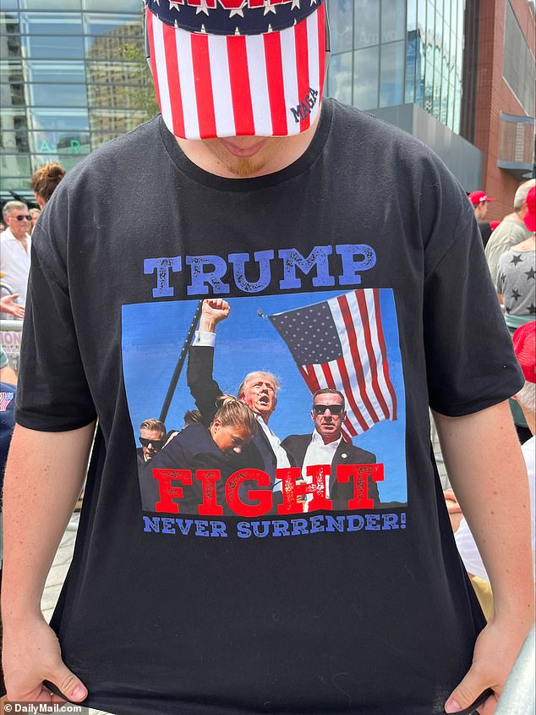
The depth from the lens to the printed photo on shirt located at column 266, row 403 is 45.1 inches.
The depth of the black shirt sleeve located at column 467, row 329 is 46.7 inches.
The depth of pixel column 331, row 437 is 45.3 inches.
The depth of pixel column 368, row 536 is 45.5 inches.
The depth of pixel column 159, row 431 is 45.6 inches.
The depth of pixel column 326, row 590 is 45.5 inches.
